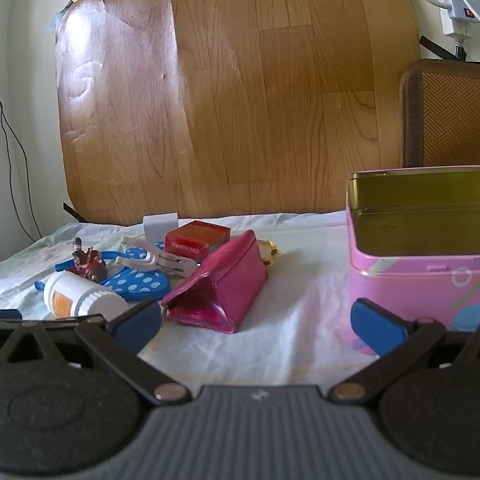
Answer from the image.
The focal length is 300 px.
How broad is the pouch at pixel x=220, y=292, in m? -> Probably around 0.054 metres.
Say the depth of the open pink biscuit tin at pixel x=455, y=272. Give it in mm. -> Approximately 141 millimetres.
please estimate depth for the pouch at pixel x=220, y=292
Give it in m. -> Approximately 0.221 metres.
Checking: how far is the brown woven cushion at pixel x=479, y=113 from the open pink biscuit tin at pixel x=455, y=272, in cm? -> I'd say 41.2 centimetres.
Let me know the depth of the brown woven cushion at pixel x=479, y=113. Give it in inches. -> 14.8 inches, roughly.
